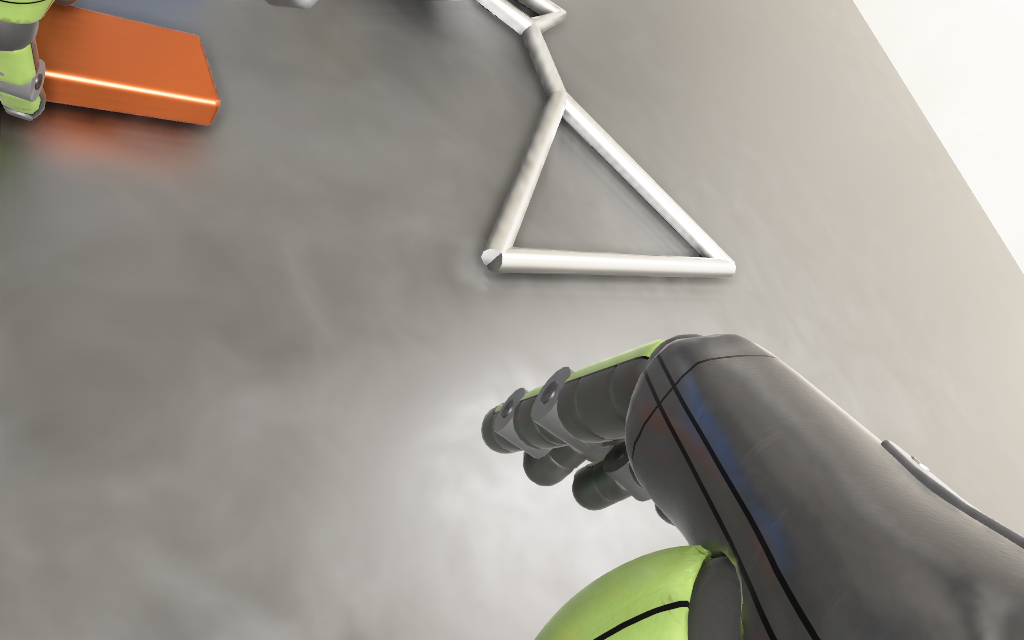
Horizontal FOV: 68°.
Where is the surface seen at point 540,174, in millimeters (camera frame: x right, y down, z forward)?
(20, -105, 543)

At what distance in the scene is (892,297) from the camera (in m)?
0.86

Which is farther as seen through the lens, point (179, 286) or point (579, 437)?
point (179, 286)

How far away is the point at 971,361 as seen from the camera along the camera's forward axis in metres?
0.92

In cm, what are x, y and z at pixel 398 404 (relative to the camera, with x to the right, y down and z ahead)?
(-5.6, 4.2, 37.3)

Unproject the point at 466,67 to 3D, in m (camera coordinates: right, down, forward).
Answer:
(-0.033, -0.184, 0.550)

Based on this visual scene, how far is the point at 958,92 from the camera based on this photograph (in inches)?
114.40

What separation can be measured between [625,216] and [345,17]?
24.8 cm

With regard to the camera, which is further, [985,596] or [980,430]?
[980,430]

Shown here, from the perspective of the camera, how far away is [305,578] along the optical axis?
1.001 feet

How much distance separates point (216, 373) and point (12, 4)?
0.15 metres

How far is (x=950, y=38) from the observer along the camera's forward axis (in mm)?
2922

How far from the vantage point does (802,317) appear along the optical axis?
0.69 meters

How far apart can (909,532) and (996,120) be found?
3342 mm

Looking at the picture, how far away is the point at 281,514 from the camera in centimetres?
31.2

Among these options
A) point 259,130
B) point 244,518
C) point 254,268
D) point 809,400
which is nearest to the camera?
point 809,400

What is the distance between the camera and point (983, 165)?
285.0 cm

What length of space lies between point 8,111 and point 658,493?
32.1cm

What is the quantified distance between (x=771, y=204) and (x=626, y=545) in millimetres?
472

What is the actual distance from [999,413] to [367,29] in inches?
33.02

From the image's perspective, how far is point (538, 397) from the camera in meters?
0.19

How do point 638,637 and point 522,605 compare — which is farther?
point 522,605

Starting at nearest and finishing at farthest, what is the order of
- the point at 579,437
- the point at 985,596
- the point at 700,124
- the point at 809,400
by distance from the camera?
1. the point at 985,596
2. the point at 809,400
3. the point at 579,437
4. the point at 700,124
